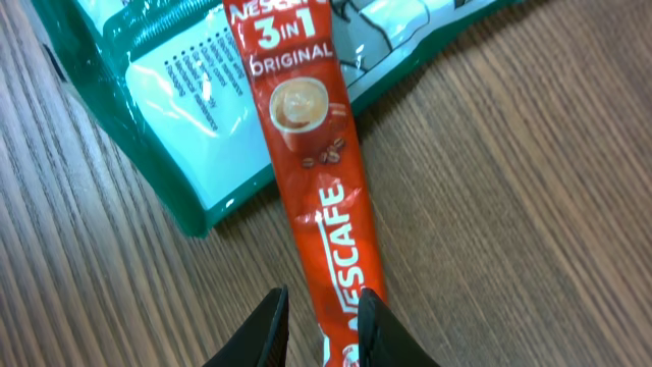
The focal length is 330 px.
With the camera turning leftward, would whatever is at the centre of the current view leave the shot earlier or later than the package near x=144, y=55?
earlier
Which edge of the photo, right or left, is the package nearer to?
left
